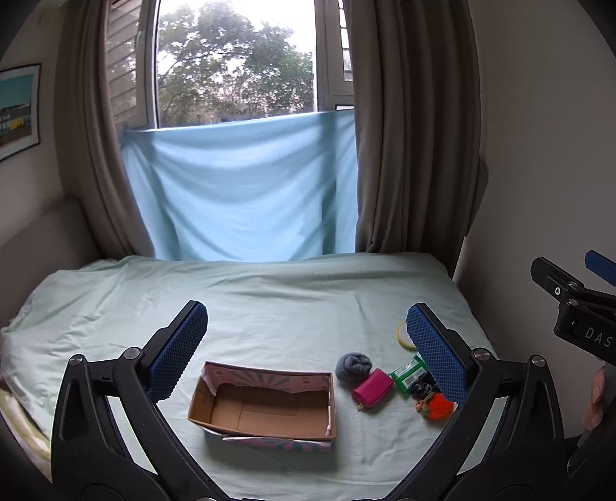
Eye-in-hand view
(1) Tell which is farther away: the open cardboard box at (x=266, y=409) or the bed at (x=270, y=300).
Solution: the bed
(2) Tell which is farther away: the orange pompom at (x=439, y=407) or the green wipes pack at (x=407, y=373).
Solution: the green wipes pack
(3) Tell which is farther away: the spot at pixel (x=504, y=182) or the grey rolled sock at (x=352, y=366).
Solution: the spot at pixel (x=504, y=182)
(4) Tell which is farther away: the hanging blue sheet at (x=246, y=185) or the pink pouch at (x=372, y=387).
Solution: the hanging blue sheet
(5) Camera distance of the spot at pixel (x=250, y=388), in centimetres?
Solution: 51.7 centimetres
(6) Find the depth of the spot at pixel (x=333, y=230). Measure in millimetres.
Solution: 1188 millimetres
